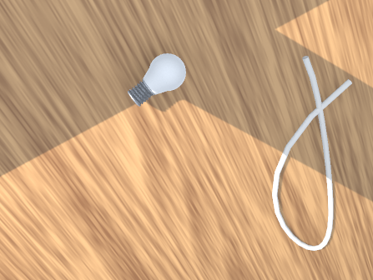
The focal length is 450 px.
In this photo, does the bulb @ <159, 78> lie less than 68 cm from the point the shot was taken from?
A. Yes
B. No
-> A
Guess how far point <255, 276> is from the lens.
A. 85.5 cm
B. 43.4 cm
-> B
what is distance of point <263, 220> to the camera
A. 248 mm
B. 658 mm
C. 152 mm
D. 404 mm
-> D
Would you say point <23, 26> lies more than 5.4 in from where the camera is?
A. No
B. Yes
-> B
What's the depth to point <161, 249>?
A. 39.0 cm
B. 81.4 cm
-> A
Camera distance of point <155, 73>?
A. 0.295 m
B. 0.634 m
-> A
